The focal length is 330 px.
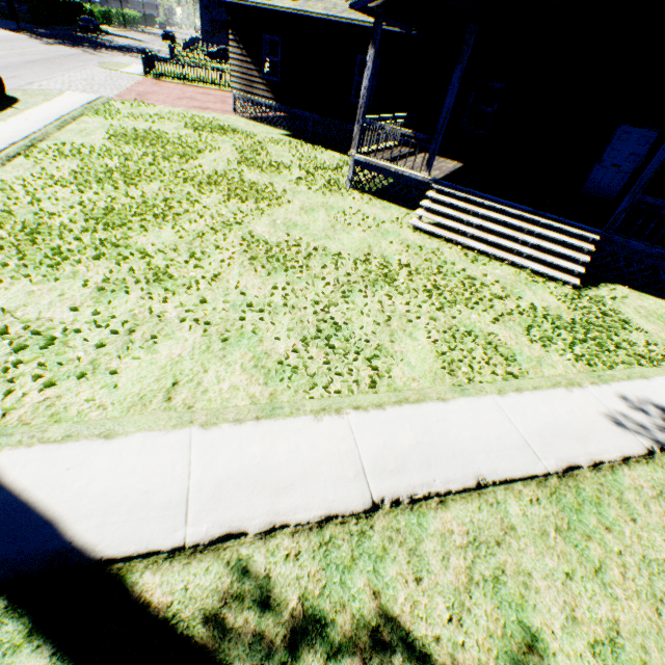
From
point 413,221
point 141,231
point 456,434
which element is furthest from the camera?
point 413,221

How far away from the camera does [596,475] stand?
4.03 m

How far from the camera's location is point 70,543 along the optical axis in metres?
2.71

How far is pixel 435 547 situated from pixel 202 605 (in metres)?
2.06

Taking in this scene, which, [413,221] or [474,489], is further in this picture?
[413,221]

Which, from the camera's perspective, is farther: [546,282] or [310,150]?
[310,150]

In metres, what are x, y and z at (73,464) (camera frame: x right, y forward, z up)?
(-2.47, 3.17, -1.26)

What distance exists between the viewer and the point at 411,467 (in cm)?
373

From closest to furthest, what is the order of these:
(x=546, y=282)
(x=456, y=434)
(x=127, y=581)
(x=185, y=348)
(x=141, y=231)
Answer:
1. (x=127, y=581)
2. (x=456, y=434)
3. (x=185, y=348)
4. (x=141, y=231)
5. (x=546, y=282)

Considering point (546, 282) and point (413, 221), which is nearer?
point (546, 282)

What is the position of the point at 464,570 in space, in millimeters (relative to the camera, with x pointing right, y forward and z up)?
(1202, 3018, -2164)

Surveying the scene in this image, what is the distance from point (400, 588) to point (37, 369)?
457 cm

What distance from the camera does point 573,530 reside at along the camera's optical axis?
3463 mm

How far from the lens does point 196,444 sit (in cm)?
353

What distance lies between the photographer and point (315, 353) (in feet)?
16.4

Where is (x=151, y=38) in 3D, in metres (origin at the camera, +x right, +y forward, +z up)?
(-32.36, 59.34, 52.39)

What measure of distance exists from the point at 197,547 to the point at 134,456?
1.13 meters

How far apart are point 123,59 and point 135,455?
39148mm

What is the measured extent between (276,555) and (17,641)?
1780 millimetres

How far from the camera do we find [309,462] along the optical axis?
3570mm

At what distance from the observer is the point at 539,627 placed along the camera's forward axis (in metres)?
2.79

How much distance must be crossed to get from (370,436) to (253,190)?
27.5ft

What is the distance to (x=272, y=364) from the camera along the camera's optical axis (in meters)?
4.70
